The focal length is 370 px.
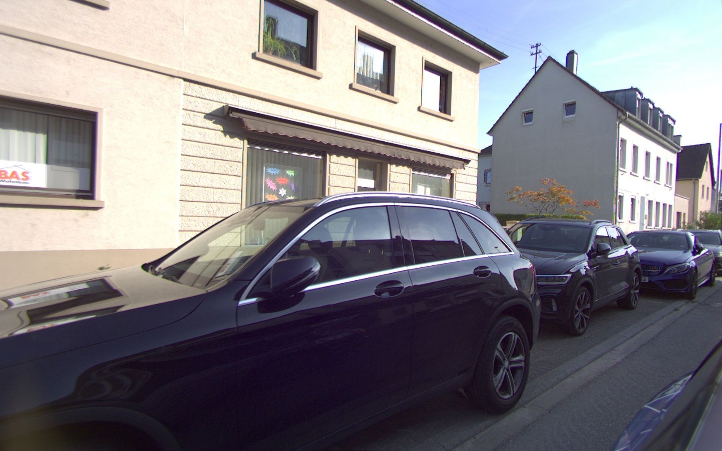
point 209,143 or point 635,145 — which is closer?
point 209,143

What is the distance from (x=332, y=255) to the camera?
3306 mm

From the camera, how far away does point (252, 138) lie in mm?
7902

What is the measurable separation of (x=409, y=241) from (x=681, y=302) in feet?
25.2

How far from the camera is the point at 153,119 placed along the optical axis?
6.65 meters

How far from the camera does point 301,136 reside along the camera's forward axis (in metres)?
8.48

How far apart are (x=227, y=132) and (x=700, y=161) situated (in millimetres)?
49396

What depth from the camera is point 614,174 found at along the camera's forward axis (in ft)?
71.9

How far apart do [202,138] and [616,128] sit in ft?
77.6

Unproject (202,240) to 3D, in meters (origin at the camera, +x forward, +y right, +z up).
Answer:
(2.88, -1.18, -0.14)

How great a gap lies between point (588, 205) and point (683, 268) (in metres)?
16.9

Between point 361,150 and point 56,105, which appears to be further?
point 361,150

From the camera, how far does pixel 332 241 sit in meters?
3.26

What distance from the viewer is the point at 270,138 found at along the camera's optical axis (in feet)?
26.5

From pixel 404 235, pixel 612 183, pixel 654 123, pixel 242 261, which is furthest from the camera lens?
pixel 654 123

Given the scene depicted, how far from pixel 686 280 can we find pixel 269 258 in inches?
345

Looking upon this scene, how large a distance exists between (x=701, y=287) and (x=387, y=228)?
10.5 metres

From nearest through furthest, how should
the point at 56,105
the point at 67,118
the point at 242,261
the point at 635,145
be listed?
the point at 242,261 → the point at 56,105 → the point at 67,118 → the point at 635,145

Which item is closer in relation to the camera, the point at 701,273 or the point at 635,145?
the point at 701,273

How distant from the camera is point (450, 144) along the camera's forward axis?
472 inches

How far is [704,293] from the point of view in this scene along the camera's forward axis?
848 centimetres

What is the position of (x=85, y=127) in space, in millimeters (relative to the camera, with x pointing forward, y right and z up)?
(6419, -4655, 1552)

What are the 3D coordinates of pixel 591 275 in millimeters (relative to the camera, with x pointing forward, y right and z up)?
(5084, 3210, -710)
